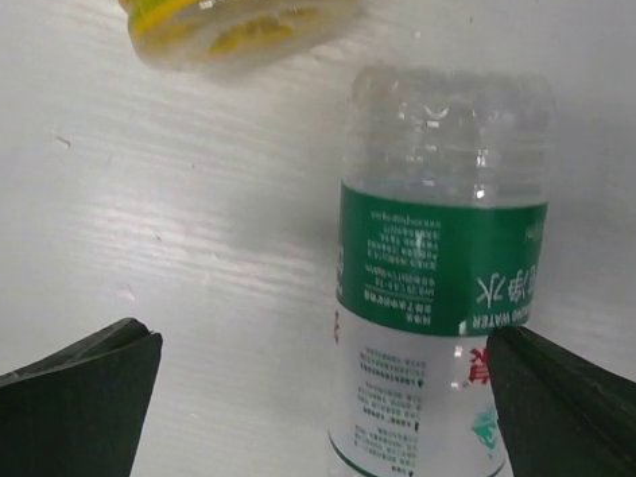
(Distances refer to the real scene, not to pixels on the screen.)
distance the spot at (74, 76) to the spot at (355, 410)	15.5 centimetres
the spot at (394, 249) depth	16.4 centimetres
distance to the spot at (464, 474) minus distance to the spot at (101, 443)	6.8 centimetres
the spot at (74, 76) depth from viewpoint	21.4 centimetres
farther of the spot at (355, 410) and the spot at (54, 442)	the spot at (355, 410)
camera range to the spot at (518, 12)	20.2 centimetres
